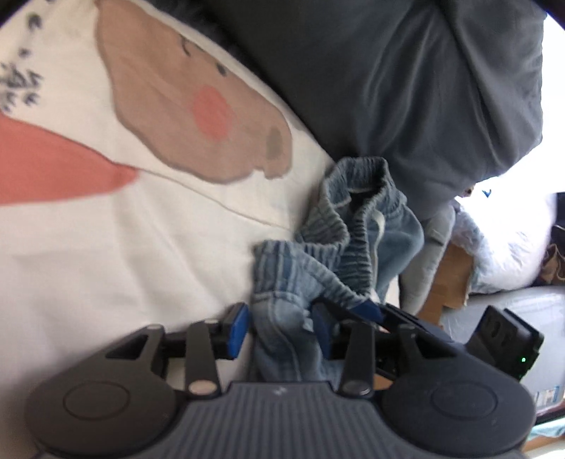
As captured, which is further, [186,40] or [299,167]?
[299,167]

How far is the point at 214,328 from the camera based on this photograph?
96 millimetres

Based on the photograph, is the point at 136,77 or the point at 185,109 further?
the point at 185,109

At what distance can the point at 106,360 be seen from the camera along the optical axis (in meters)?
0.061

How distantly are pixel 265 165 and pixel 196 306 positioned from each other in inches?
4.88

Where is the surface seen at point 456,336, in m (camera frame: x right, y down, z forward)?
(0.541, 0.259, 0.637)

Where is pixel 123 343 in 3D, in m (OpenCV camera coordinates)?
(-0.053, 0.031, 0.074)

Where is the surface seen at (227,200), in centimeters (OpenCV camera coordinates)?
(-3.1, -3.1, 15.5)

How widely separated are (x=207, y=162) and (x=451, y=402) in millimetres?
153

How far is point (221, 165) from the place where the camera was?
151 millimetres

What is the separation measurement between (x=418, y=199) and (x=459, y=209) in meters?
0.324

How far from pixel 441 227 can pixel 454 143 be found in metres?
0.212

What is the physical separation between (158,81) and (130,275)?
0.099 metres

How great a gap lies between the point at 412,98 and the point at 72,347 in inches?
13.98

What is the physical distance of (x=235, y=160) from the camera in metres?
0.163

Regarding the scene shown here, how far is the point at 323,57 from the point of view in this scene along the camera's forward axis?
18.2cm

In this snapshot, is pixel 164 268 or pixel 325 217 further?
pixel 325 217

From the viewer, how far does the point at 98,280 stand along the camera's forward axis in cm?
8.2

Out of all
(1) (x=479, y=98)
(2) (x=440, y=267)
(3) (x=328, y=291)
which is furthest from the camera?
(2) (x=440, y=267)

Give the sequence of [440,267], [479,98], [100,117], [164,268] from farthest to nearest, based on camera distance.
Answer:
[440,267] > [479,98] > [164,268] > [100,117]

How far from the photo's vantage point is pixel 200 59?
0.132m

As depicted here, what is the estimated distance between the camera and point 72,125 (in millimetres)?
67

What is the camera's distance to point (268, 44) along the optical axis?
171 mm
